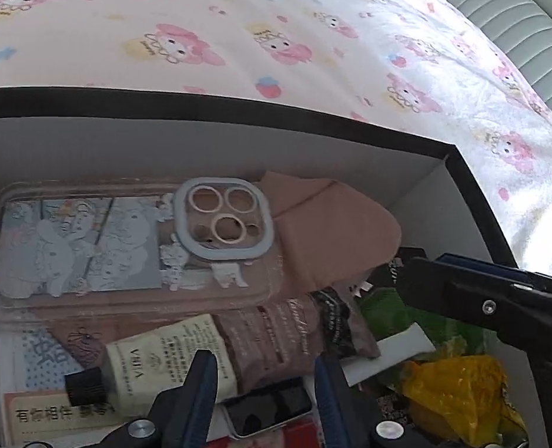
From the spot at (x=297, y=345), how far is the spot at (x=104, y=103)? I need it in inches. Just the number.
5.4
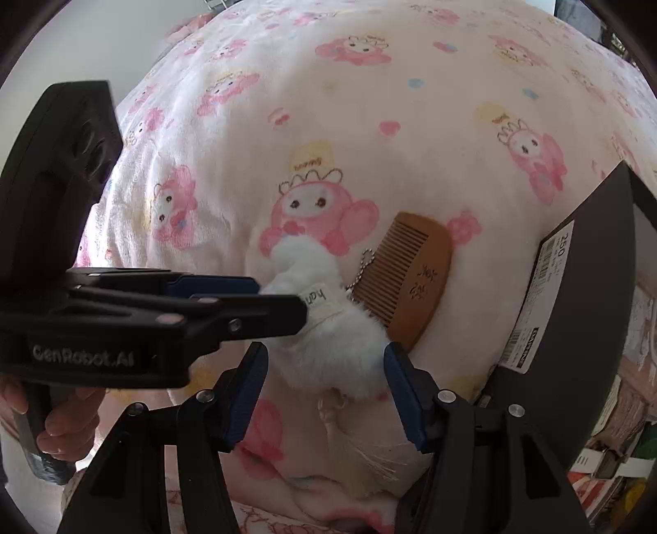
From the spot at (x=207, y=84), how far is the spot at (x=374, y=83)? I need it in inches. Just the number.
9.2
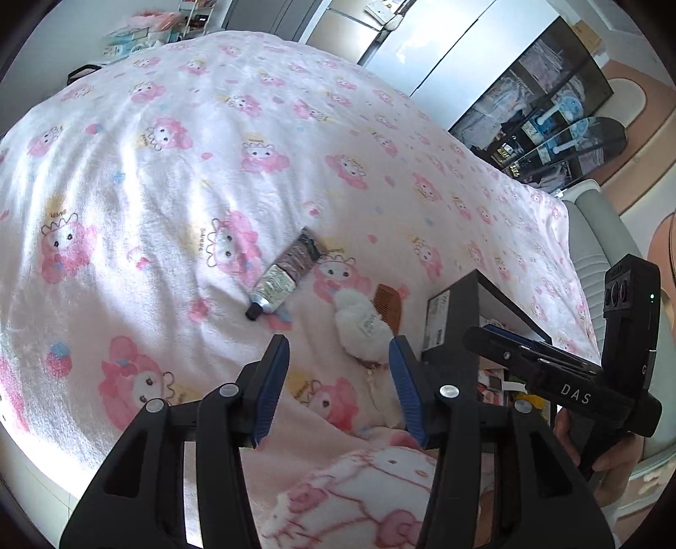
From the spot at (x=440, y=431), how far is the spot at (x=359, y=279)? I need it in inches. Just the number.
11.1
